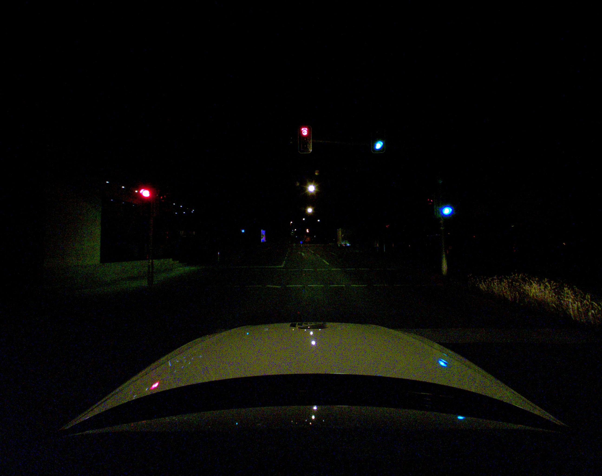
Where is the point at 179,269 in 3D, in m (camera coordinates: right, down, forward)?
(-6.03, 1.57, 10.83)

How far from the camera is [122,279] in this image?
26.8 ft

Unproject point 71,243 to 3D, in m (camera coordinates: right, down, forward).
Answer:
(-6.70, 0.19, 6.45)

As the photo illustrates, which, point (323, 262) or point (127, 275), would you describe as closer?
point (127, 275)

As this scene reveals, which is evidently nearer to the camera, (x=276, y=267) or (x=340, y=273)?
(x=340, y=273)

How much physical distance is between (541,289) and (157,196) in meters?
10.8

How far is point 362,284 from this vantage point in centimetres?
746

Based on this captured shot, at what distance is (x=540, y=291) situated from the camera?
5090mm

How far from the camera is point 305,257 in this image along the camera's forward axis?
60.3 feet

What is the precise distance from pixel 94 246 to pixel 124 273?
58.8 inches

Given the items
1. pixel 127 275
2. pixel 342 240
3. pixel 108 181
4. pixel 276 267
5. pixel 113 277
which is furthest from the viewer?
pixel 342 240

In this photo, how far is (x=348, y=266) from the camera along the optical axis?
12218 millimetres

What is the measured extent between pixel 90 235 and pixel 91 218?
1.72 ft

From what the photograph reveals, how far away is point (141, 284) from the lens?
24.5ft

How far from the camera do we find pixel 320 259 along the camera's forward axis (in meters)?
16.5

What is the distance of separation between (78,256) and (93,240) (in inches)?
27.1

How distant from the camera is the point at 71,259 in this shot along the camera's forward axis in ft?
21.1

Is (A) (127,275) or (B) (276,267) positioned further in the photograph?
(B) (276,267)

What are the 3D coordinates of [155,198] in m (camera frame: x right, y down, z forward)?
(-5.25, -1.31, 7.87)

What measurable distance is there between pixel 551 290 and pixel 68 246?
1229 centimetres

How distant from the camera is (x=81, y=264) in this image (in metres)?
6.72

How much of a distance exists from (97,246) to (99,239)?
0.24m

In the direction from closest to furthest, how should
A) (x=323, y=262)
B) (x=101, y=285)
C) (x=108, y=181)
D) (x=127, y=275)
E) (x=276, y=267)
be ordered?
1. (x=108, y=181)
2. (x=101, y=285)
3. (x=127, y=275)
4. (x=276, y=267)
5. (x=323, y=262)
